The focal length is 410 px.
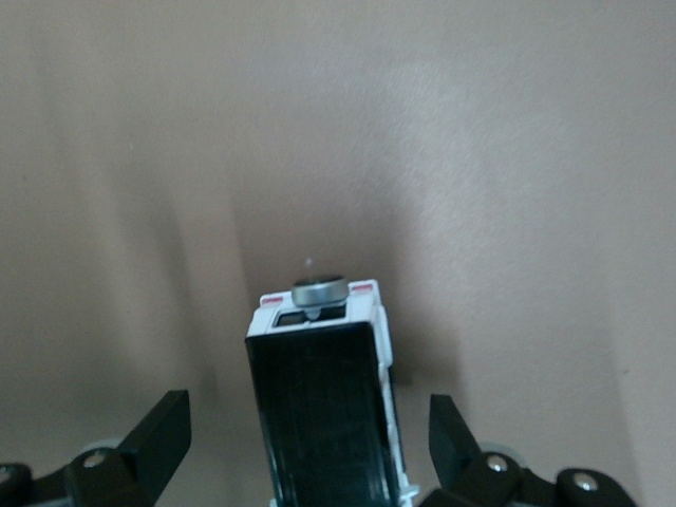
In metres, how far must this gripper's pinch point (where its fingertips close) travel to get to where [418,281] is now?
0.069

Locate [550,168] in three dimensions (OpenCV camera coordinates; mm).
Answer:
(90, -37, 173)

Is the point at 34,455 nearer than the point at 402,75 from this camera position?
No

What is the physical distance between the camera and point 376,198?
178mm

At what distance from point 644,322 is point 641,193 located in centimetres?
5.7

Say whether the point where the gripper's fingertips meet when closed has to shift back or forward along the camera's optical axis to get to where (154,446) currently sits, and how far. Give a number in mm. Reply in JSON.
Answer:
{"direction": "back", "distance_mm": 42}

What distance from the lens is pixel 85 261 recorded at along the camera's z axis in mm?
188

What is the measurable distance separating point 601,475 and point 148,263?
182 millimetres

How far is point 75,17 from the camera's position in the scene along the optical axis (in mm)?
175

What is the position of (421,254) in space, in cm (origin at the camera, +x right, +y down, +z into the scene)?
(3.6, -0.1, 18.0)

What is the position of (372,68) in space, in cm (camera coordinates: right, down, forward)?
(1.3, -7.9, 17.2)

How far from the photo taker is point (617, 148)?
0.171m

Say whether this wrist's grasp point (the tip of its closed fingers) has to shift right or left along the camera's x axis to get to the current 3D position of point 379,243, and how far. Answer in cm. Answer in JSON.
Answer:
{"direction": "right", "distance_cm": 2.8}

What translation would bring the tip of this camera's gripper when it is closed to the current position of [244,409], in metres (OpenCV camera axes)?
(-0.035, 0.013, 0.029)

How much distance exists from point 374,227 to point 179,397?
4.00 inches

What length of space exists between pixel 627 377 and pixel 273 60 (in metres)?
0.210

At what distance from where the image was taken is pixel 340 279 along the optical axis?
14.9 cm

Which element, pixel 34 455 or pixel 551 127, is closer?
pixel 551 127

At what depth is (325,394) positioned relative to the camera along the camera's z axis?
5.29 inches

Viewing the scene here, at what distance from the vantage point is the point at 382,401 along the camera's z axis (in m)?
0.137

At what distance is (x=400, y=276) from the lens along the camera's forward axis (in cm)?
18.2

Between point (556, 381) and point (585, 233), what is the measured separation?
0.222ft

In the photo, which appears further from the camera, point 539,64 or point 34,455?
point 34,455

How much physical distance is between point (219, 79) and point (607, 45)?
0.163 meters

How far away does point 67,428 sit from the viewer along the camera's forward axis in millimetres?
198
